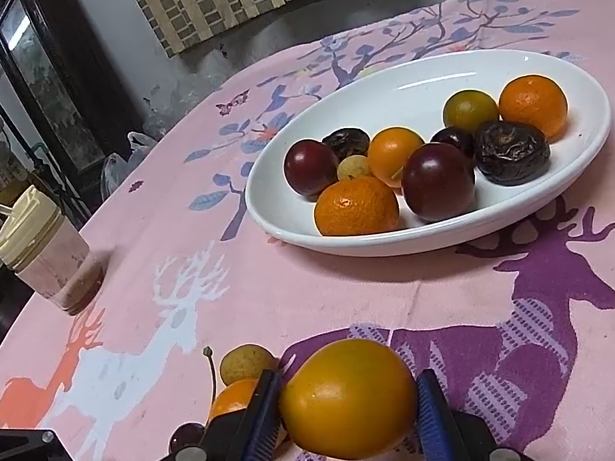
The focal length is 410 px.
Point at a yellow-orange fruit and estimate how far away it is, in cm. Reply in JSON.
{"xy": [347, 400], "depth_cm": 10.7}
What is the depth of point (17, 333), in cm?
38.5
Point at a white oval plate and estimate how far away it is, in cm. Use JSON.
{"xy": [574, 170], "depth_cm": 16.5}
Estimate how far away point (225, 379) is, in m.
0.19
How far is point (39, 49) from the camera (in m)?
1.09
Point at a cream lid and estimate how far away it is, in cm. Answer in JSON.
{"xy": [29, 222], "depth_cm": 29.3}
